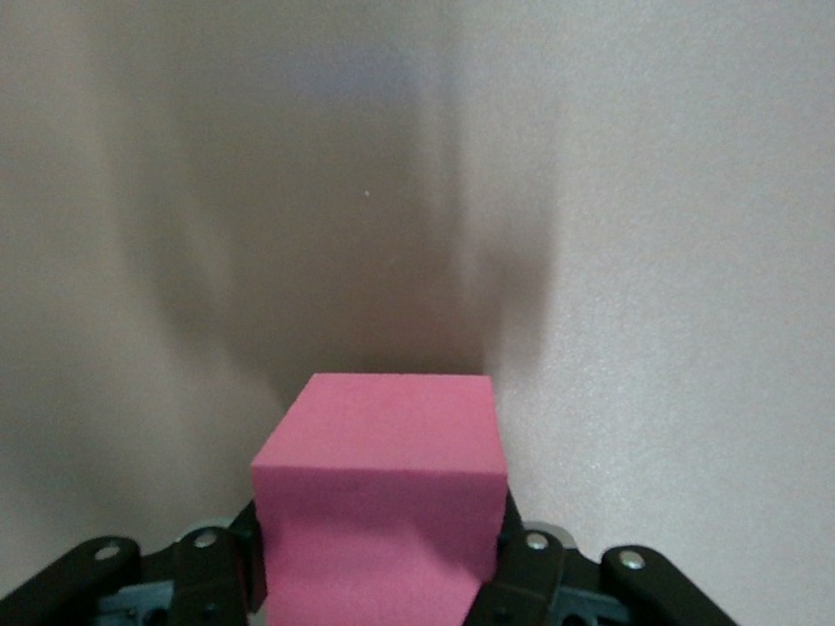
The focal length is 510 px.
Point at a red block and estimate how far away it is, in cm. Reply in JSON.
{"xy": [381, 470], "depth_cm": 11.6}
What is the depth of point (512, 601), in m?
0.087
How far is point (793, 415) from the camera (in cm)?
16.7
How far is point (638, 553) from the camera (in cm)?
10.6
